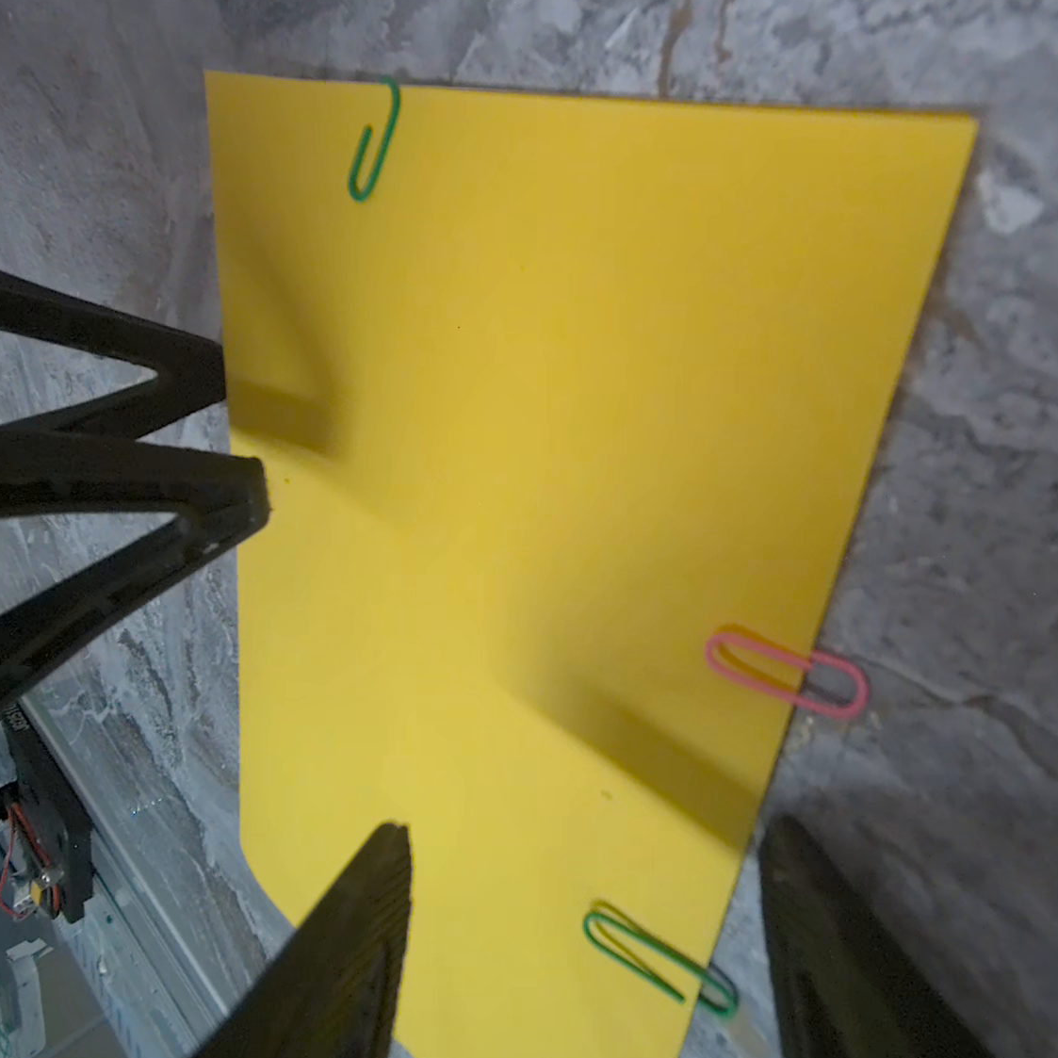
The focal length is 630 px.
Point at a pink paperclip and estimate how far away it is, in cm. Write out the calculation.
Location: (850, 708)
Endpoints: (706, 647), (869, 697)
Apparent size = sqrt((869 - 706)**2 + (697 - 647)**2) = 170 px
True size ~ 2.3 cm
Depth = focal length * true size / apparent size = 630 * 2.3 / 170 = 8.5 cm
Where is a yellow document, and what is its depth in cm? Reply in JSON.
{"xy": [567, 359], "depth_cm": 10.2}
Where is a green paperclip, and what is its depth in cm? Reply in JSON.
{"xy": [605, 913], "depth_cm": 11.9}
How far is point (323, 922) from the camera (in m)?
0.07
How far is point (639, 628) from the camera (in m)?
0.10
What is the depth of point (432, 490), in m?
0.12
